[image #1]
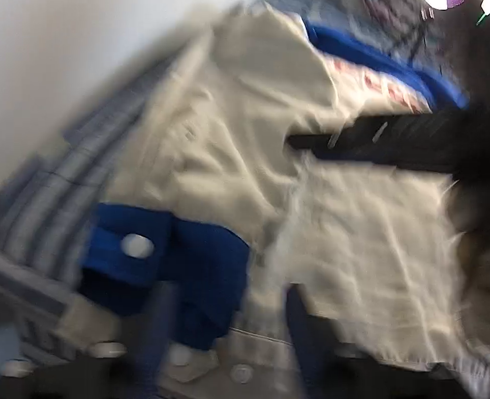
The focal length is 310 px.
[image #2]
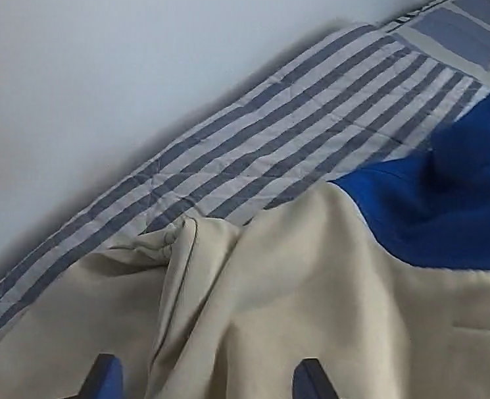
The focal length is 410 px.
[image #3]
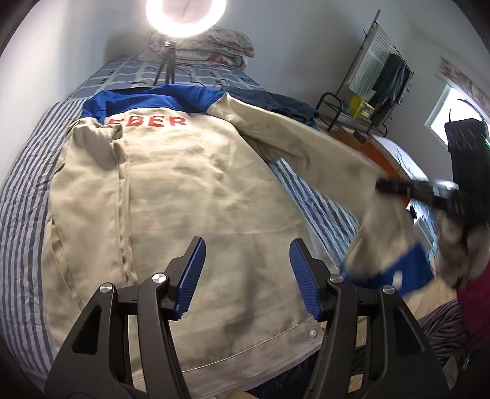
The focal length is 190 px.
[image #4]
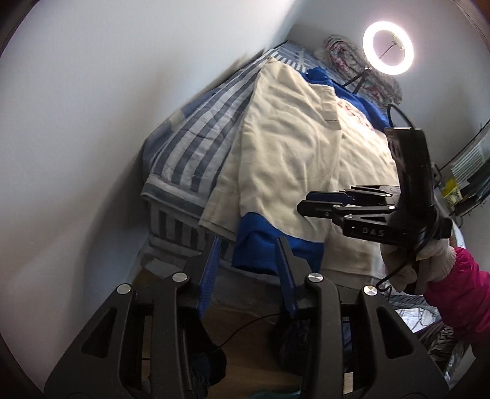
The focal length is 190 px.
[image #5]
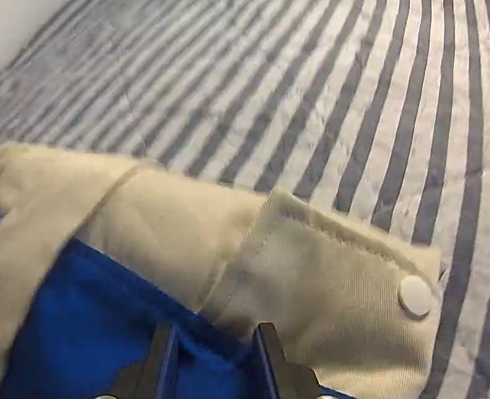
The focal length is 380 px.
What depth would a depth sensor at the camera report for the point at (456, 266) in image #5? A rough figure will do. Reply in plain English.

The photo places the point at (456, 266) in image #5 at a depth of 148 mm.

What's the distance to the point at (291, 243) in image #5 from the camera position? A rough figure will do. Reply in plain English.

The point at (291, 243) in image #5 has a depth from the camera of 129 mm.

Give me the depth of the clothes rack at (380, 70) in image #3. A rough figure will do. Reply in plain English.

The clothes rack at (380, 70) in image #3 appears at a camera distance of 1482 mm.

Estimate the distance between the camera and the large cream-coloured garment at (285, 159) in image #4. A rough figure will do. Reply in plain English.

From the lens, the large cream-coloured garment at (285, 159) in image #4 is about 250 mm away.

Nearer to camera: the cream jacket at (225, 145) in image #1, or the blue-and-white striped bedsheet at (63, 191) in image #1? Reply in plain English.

Depth-wise, of the cream jacket at (225, 145) in image #1 and the blue-and-white striped bedsheet at (63, 191) in image #1, the nearer is the blue-and-white striped bedsheet.

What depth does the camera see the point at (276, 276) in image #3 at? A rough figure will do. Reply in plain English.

The estimated depth of the point at (276, 276) in image #3 from the camera is 249 mm.

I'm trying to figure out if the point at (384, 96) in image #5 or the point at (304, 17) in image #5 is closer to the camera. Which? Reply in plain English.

Of the point at (384, 96) in image #5 and the point at (304, 17) in image #5, nearest the camera position is the point at (384, 96) in image #5.

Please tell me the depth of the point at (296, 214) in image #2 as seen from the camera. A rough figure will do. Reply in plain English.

From the lens, the point at (296, 214) in image #2 is about 223 mm away.

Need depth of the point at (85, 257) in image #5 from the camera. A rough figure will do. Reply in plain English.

The estimated depth of the point at (85, 257) in image #5 from the camera is 130 mm.

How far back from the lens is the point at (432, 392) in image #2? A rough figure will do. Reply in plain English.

In camera coordinates, the point at (432, 392) in image #2 has a depth of 165 mm.

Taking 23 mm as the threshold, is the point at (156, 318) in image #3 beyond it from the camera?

yes

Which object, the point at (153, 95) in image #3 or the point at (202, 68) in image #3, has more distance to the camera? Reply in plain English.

Checking the point at (153, 95) in image #3 against the point at (202, 68) in image #3, the farther from the camera turns out to be the point at (202, 68) in image #3.

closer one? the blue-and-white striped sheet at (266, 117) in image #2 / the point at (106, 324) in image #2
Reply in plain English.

From the camera's viewpoint, the closer of the blue-and-white striped sheet at (266, 117) in image #2 and the point at (106, 324) in image #2 is the point at (106, 324) in image #2.

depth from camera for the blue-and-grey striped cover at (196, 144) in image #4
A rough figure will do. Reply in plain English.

The camera depth at the blue-and-grey striped cover at (196, 144) in image #4 is 214 mm.

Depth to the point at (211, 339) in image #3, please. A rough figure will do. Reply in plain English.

The camera sees the point at (211, 339) in image #3 at a depth of 163 mm.

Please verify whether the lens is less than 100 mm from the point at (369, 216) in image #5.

no

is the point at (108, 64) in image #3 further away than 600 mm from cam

yes

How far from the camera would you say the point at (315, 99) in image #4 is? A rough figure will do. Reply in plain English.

The point at (315, 99) in image #4 is at a depth of 388 mm.

